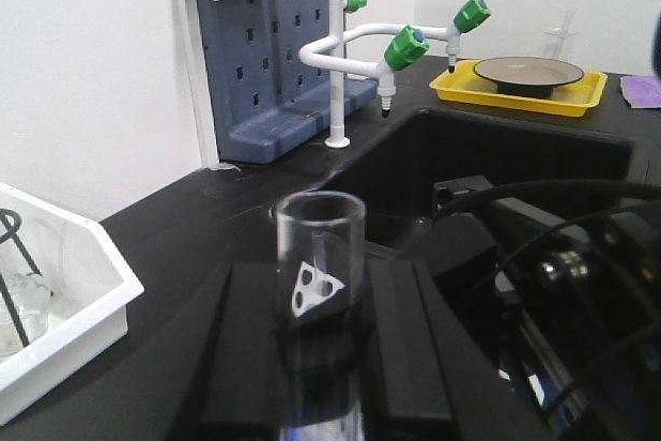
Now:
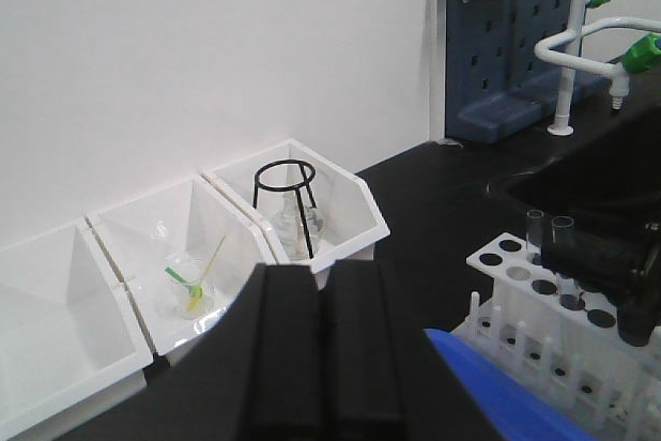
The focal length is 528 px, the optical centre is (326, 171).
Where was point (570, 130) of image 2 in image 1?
[347, 141]
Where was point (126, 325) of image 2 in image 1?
out of view
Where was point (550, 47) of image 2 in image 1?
[314, 51]
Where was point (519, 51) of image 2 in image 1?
[287, 64]
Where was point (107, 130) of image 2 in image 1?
out of view
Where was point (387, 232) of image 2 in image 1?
[140, 289]
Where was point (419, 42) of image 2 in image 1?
[171, 51]
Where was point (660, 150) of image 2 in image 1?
[429, 154]
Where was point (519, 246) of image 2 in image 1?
[310, 276]
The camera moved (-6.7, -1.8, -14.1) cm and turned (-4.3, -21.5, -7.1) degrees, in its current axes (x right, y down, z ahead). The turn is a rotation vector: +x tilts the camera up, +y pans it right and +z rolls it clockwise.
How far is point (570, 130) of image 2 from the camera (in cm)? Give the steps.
Same point in image 1: (347, 141)
Lens distortion: small
Without the rotation = (347, 141) rotated by (4.3, 21.5, 7.1) degrees = (566, 112)
Disparity in y = 112 - 130 = -18 px
Pixels from centre = 112 - 171 = -59 px
Depth = (focal length * move down - pixels from centre * move ahead) / disparity = (528 * (-1.8) - (-59) * (-14.1)) / (-18) = (-950.4 - 831.9) / (-18) = -1782.3 / (-18) = 99.0 cm
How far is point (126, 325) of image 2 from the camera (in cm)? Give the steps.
Same point in image 1: out of view, so can't triangulate
Depth by eye ≈ 52.8 cm
